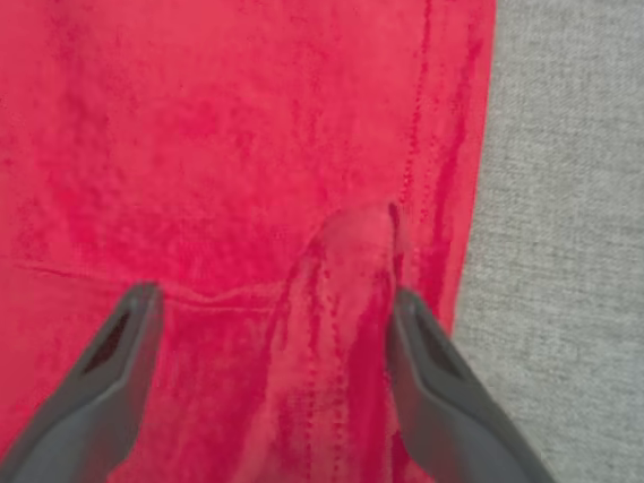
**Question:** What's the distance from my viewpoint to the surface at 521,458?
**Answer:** Around 7.3 centimeters.

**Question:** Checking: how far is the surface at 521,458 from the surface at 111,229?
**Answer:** Looks like 11.1 centimeters.

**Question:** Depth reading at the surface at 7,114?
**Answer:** 15.7 centimeters or so.

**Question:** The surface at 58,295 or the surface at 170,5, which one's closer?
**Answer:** The surface at 58,295.

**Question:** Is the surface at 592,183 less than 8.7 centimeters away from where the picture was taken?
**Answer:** no

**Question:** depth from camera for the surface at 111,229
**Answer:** Depth: 14.3 centimeters.

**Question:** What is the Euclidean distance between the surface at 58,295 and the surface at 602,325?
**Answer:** About 13.2 centimeters.

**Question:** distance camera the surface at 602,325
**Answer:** Maybe 13.5 centimeters.

